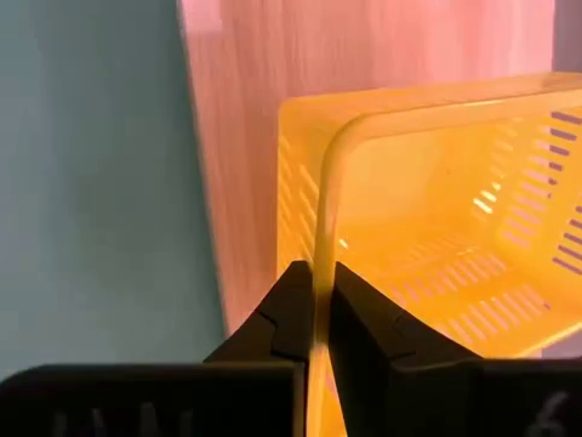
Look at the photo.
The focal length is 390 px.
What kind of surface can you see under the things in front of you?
There is a pinkish, wood-like surface with a plain grey-green area beside it.
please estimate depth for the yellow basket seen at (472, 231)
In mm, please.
about 206 mm
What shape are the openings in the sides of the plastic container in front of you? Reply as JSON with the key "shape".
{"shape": "elongated slots"}
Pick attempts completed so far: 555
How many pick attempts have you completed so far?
555 pick attempts
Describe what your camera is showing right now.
A yellow-orange plastic basket with slotted sides is seen up close, with its rim between the dark gripper fingers, over a pinkish surface next to a grey-green area.
